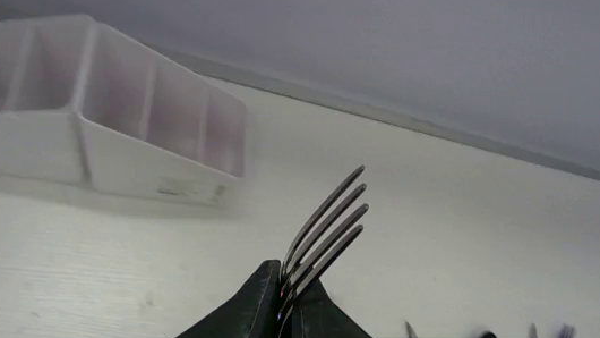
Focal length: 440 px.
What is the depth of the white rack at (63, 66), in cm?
40.7
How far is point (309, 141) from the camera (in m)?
0.566
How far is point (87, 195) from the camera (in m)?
0.444
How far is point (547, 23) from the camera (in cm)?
49.3
